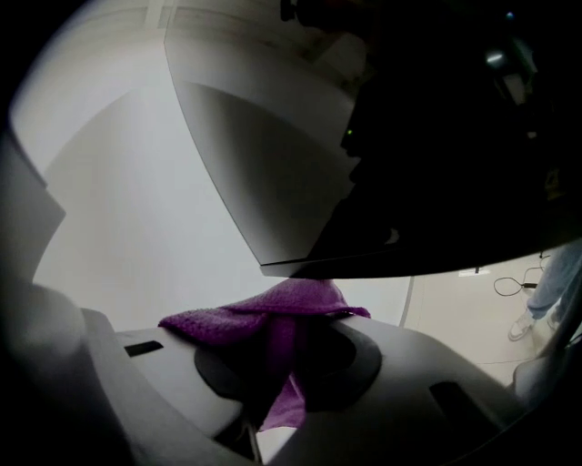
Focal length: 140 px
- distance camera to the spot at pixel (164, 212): 8.4 in.
